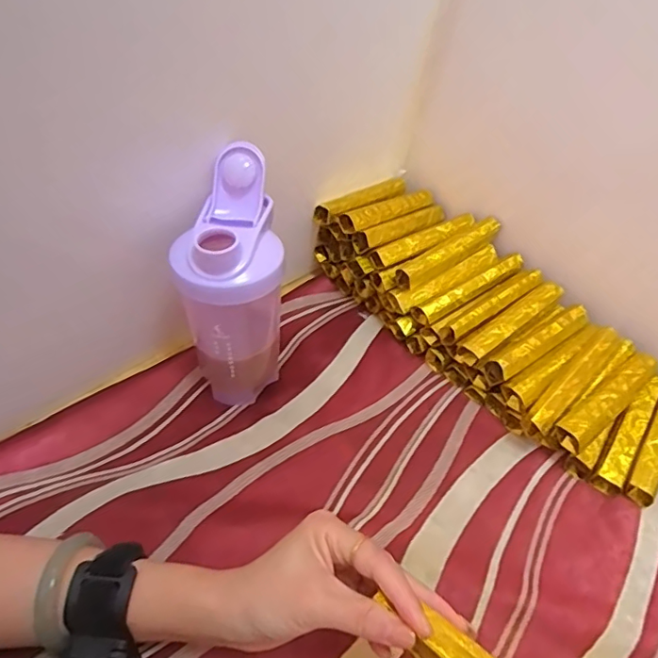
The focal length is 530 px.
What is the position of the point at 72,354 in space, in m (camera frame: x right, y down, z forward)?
(-0.240, 0.024, 0.495)

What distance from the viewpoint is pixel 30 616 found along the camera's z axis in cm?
31.5

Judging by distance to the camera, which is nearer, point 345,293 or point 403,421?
point 403,421

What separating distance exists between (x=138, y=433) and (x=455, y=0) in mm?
491

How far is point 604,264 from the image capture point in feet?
2.09

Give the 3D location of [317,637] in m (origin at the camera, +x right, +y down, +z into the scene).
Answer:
(-0.008, 0.205, 0.352)

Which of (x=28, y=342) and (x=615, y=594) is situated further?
(x=28, y=342)

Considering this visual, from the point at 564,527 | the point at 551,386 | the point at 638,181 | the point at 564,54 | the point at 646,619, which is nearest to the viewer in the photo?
the point at 646,619

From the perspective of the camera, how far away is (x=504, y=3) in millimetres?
504

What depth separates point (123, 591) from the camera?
30.2 centimetres

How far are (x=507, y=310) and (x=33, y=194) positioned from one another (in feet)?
1.35

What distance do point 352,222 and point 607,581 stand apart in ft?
1.25

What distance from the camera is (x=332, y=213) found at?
55.0 cm

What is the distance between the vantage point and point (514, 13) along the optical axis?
1.677 ft

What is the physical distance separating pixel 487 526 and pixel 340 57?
42.5 centimetres

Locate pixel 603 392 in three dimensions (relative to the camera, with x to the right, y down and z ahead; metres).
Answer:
(0.240, 0.055, 0.462)

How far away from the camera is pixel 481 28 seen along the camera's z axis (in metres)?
0.52

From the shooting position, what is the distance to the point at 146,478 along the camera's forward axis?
16.96 inches

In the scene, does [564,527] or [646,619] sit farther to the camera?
[564,527]

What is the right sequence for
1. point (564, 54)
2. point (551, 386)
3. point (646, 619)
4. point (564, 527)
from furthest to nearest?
point (564, 54)
point (551, 386)
point (564, 527)
point (646, 619)

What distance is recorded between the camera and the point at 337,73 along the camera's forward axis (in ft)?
1.63

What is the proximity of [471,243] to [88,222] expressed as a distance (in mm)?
366

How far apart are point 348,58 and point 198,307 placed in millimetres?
277
